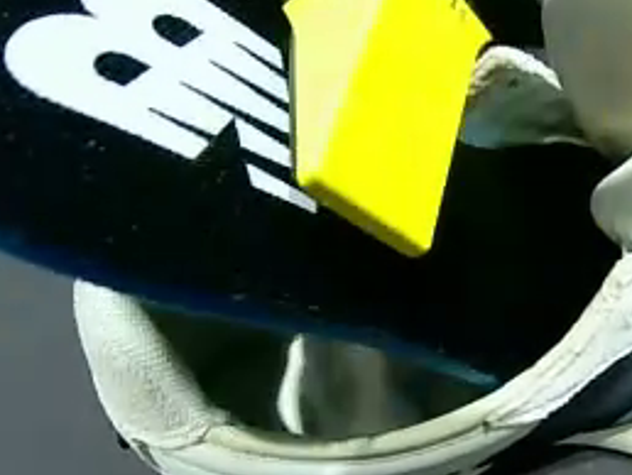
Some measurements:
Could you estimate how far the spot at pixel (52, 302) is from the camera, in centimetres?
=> 25.5 cm
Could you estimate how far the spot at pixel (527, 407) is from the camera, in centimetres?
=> 9.2 cm
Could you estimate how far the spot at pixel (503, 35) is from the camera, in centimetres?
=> 33.2 cm
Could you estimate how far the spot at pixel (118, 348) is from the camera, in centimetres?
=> 10.0 cm
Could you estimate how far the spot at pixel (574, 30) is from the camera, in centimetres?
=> 11.0 cm
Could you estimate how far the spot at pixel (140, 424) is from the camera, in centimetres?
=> 10.6 cm
